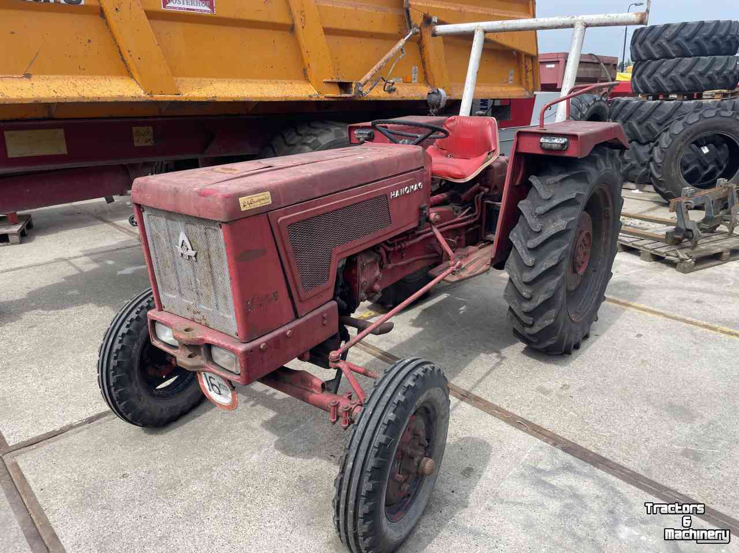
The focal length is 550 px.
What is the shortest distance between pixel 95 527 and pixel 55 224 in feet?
19.4

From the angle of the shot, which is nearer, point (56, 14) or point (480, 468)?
point (480, 468)

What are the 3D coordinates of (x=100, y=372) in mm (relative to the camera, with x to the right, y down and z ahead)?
(-1257, 447, 2557)

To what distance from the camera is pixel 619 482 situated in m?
2.36

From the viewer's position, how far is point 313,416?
287 centimetres

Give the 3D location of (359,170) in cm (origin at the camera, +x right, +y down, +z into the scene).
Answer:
(-4, -47, 244)

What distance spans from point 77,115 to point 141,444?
218 centimetres

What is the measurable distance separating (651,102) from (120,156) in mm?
6884

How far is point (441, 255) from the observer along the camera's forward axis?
3.36m

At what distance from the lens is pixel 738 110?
656cm

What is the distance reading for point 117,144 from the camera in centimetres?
385

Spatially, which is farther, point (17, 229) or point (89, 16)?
point (17, 229)

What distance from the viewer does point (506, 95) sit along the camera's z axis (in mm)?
5906

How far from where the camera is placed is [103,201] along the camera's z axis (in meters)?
8.30

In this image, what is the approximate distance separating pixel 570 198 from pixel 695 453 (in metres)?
1.42

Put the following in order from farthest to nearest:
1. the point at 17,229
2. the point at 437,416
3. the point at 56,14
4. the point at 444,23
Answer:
the point at 17,229, the point at 444,23, the point at 56,14, the point at 437,416

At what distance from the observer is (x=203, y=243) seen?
200 cm

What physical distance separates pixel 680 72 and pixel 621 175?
198 inches

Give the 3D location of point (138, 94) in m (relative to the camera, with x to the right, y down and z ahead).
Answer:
(-1.42, -1.12, 3.38)

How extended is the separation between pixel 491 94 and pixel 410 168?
3.40 meters

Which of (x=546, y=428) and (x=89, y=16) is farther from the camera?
(x=89, y=16)

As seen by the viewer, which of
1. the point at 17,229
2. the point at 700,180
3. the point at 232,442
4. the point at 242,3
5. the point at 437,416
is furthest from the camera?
the point at 700,180

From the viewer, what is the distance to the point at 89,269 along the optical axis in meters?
5.25
